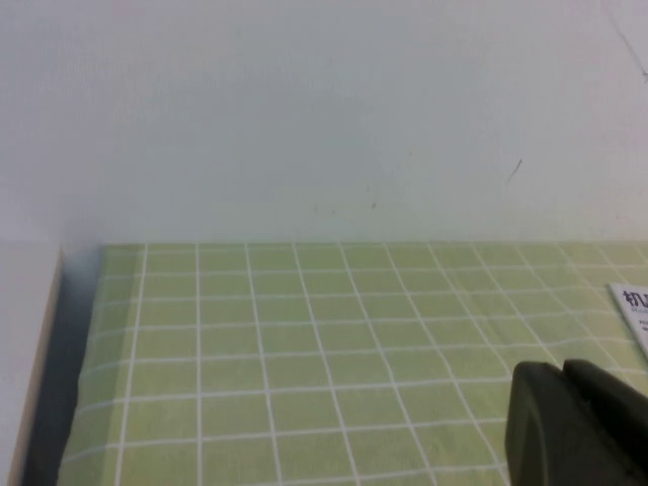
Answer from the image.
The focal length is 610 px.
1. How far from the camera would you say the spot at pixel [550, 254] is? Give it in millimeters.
660 mm
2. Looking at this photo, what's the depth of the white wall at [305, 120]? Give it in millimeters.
566 mm
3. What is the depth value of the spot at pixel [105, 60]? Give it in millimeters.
505 mm
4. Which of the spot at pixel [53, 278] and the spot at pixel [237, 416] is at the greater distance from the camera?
the spot at pixel [53, 278]
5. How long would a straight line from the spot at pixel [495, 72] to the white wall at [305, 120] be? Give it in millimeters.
182 mm
